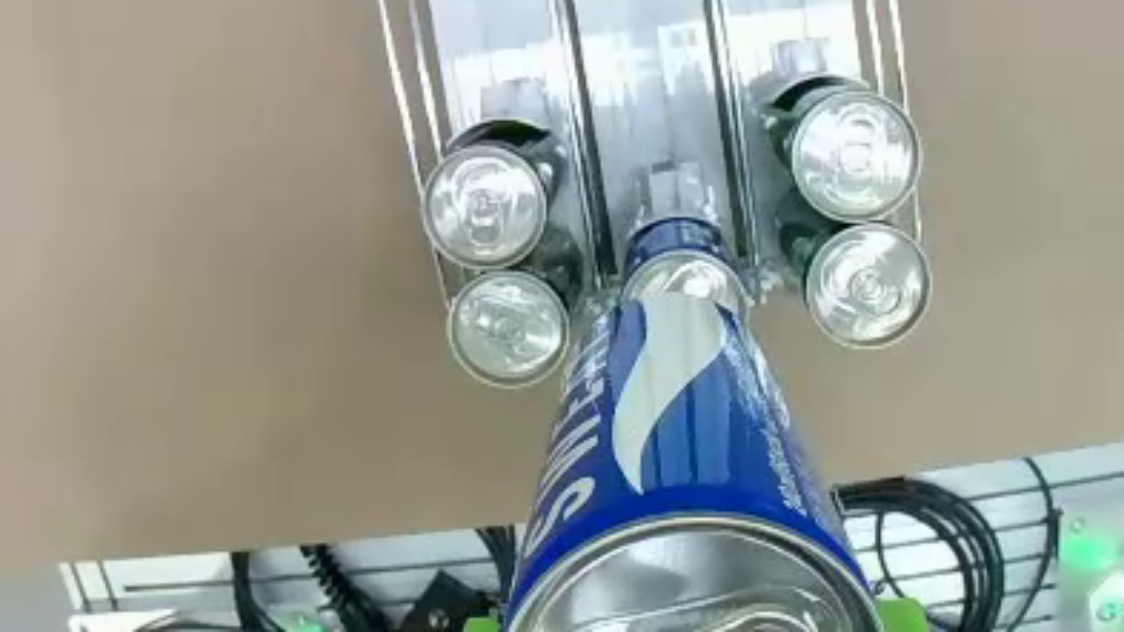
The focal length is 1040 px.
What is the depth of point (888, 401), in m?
0.573
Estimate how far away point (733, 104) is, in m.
0.514
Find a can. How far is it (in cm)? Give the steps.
Pixel: (862, 270)
Edge pixels: (828, 333), (864, 224)
Size in pixels = √((864 - 828)² + (333 - 224)²) = 115 px
Actual size ≈ 4.6 cm
Depth = focal length × actual size / size in pixels = 1040 × 4.6 / 115 = 41.6 cm
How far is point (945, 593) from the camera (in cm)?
77.9
